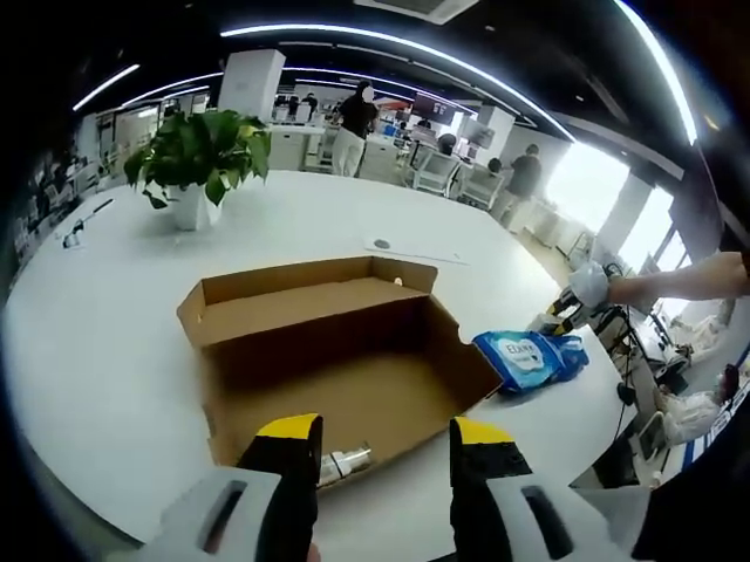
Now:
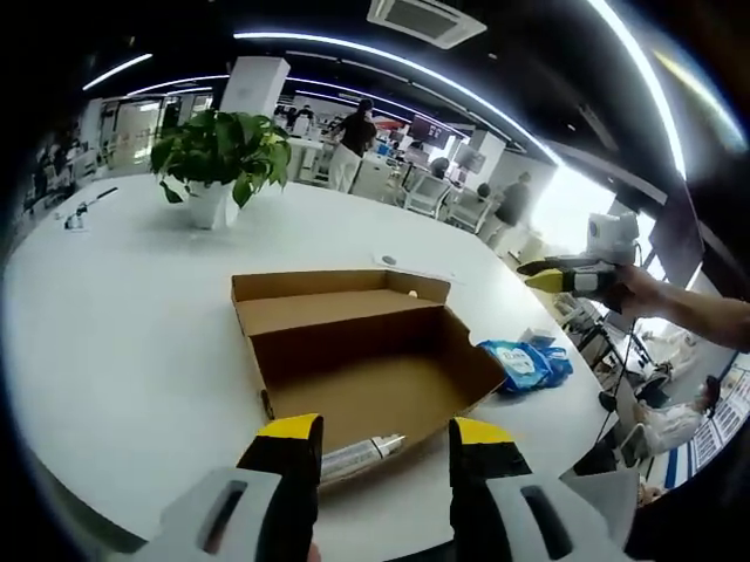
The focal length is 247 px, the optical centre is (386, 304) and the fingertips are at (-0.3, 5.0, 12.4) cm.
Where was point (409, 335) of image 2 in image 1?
[393, 330]
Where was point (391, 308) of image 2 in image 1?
[370, 301]
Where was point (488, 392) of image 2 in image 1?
[484, 395]
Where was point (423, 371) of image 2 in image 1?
[412, 372]
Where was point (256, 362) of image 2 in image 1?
[206, 374]
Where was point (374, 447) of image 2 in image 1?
[332, 462]
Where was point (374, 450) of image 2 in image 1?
[332, 465]
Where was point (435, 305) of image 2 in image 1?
[419, 295]
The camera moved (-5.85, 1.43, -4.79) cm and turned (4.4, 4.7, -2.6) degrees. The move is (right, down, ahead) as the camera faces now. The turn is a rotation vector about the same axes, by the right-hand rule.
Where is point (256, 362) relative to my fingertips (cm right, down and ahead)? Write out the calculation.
Same point in image 1: (206, 374)
Lens distortion: too large to triangulate
Estimated depth ≈ 19.3 cm
Right of the camera ≈ -11.5 cm
Down from the camera ≈ 5.1 cm
From the fingertips = (right, down, depth) − fingertips = (-11.5, 5.1, 19.3) − (-0.3, 5.0, 12.4) = (-11.2, 0.1, 6.9) cm
Between the fingers? no
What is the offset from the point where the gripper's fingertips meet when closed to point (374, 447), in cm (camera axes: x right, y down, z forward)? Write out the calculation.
Same point in image 1: (332, 462)
Lens distortion: too large to triangulate
Estimated depth ≈ 22.8 cm
Right of the camera ≈ -1.3 cm
Down from the camera ≈ 15.0 cm
From the fingertips = (right, down, depth) − fingertips = (-1.3, 15.0, 22.8) − (-0.3, 5.0, 12.4) = (-1.0, 10.0, 10.4) cm
Between the fingers? no
